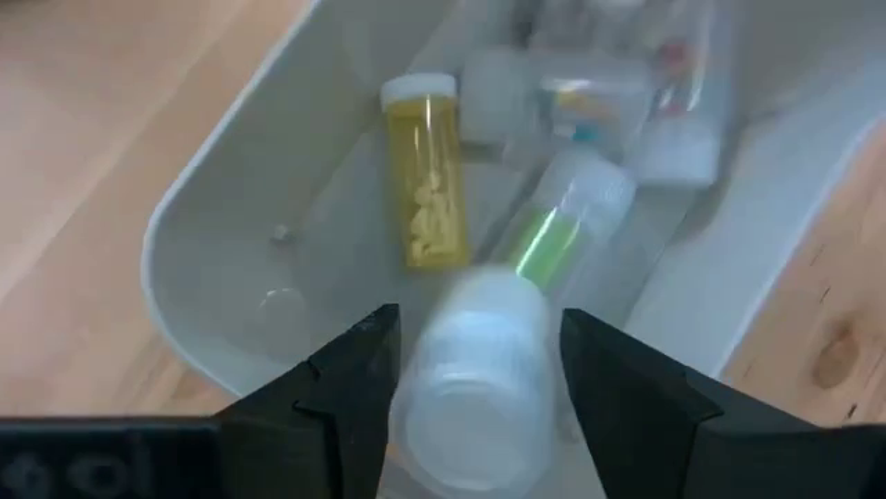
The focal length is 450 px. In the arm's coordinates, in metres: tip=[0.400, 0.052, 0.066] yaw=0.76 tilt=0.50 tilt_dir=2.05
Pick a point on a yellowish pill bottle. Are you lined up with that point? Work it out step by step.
Yellowish pill bottle: at (420, 96)
Spot straight below the gripper: (449, 324)
Offset right in the image ≈ -0.013 m
Offset up in the image ≈ 0.082 m
Image right, in the arm's axes = (cos(yaw), sin(yaw)) = (cos(0.76), sin(0.76)) = (0.725, 0.689)
Image up, in the arm's axes = (-sin(yaw), cos(yaw)) = (-0.689, 0.725)
Move = offset right × image right + offset up × image up = -0.013 × (0.725, 0.689) + 0.082 × (-0.689, 0.725) = (-0.066, 0.050) m
Goal = tip + move = (0.400, 0.052) + (-0.066, 0.050) = (0.334, 0.102) m
Length of the move = √((-0.066)² + 0.050²) = 0.083 m
Lined up (within 0.02 m)? 0.083 ≥ 0.02, so no
